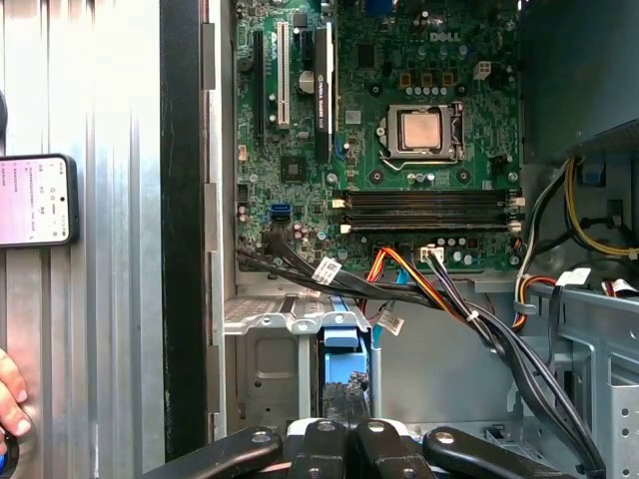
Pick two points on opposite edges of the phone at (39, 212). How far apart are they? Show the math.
Real size ≈ 7.7 cm
Edges: (39, 155), (39, 244)
Size in the image = 244 − 155 = 89 px
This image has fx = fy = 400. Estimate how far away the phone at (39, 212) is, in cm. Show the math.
Distance = focal length × real size / size in the image = 400 × 7.7 / 89 = 34.6 cm
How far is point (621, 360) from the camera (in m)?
0.229
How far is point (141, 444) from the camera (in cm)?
35.1
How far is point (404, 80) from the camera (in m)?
0.335
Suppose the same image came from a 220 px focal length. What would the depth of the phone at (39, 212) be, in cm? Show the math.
Distance = focal length × real size / size in the image = 220 × 7.7 / 89 = 19.0 cm
